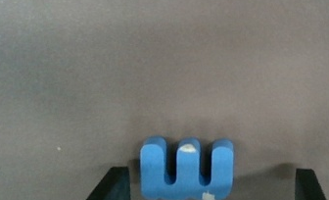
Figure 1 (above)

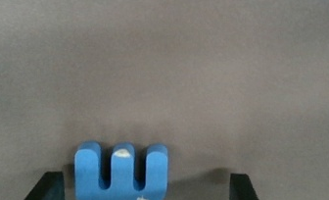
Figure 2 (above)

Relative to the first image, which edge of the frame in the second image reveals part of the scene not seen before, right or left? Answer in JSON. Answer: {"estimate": "right"}
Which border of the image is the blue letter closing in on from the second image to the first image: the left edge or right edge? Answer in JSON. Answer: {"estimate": "right edge"}
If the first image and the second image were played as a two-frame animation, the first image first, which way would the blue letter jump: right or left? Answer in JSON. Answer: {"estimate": "left"}
